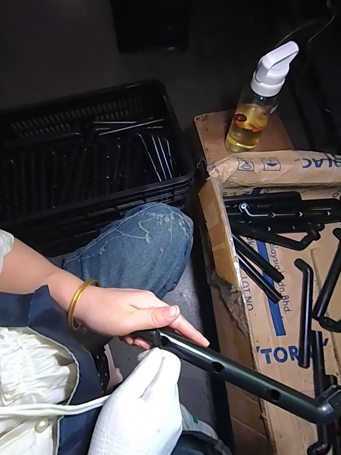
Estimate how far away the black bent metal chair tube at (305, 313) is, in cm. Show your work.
Edges: (303, 259), (307, 368)
Actual span: about 26.4 cm
Apparent span = sqrt((307 - 303)^2 + (368 - 259)^2) = 109 px
Focal length: about 240 px
Depth = focal length * actual span / apparent span = 240 * 26.4 / 109 = 58.1 cm
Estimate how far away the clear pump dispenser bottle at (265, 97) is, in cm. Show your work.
Edges: (280, 45), (238, 152)
Actual span: about 28.5 cm
Apparent span = sqrt((280 - 238)^2 + (152 - 45)^2) = 115 px
Depth = focal length * actual span / apparent span = 240 * 28.5 / 115 = 59.5 cm
